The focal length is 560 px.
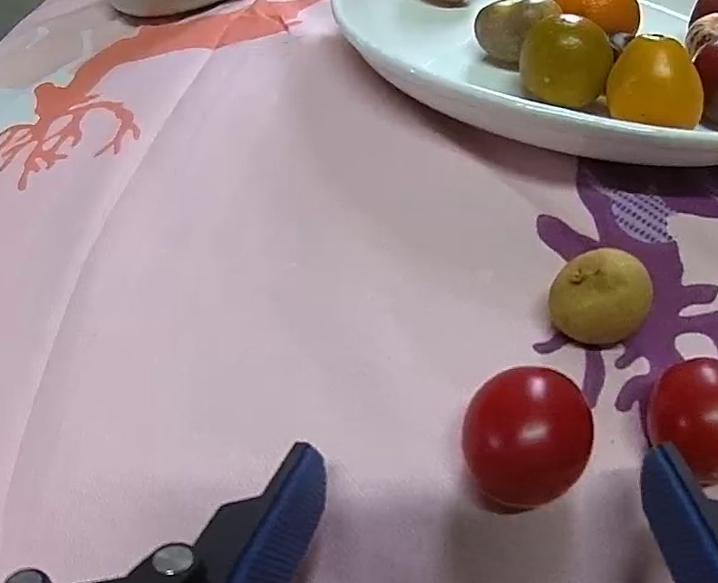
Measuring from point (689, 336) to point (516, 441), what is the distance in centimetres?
7.6

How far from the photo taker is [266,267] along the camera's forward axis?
0.567 feet

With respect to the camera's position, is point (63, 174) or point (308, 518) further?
point (63, 174)

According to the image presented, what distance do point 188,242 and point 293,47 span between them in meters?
0.136

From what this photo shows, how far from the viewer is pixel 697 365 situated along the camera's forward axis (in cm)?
11.6

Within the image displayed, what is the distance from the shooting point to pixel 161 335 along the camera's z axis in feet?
0.523

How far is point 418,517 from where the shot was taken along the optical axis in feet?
0.398

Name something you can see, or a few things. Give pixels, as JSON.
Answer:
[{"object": "white oval plate", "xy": [446, 74]}]

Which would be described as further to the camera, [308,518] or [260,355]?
[260,355]

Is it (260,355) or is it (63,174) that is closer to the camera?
(260,355)

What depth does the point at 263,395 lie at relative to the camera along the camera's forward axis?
14.5 cm

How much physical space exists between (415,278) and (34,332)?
0.419 ft

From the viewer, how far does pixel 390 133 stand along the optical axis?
0.688ft

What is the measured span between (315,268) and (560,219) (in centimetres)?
8.1

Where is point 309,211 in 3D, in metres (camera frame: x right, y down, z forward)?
(-0.017, -0.027, 0.187)

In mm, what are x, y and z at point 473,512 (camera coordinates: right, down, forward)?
(25, 52, 121)

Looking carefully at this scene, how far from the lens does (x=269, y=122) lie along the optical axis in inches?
8.78

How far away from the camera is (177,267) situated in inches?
6.93
